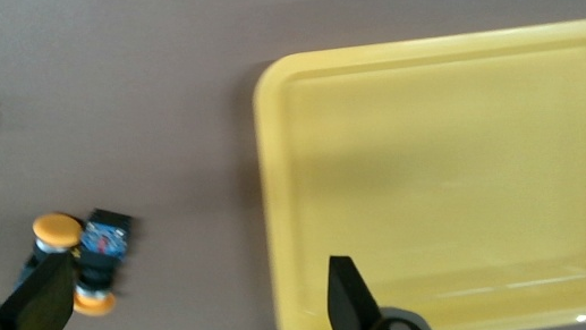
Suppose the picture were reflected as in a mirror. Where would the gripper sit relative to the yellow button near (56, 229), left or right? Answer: left
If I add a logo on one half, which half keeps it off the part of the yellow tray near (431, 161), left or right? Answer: left
